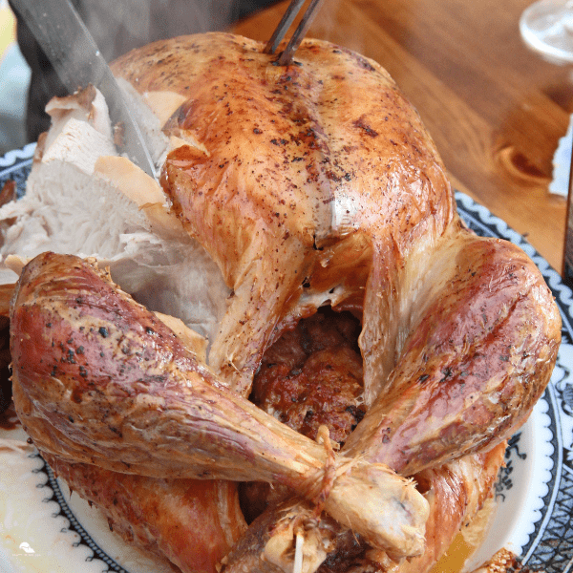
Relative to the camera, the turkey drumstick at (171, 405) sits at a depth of 41.5 cm.
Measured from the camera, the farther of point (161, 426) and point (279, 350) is point (279, 350).
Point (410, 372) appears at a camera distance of 44.3 cm.
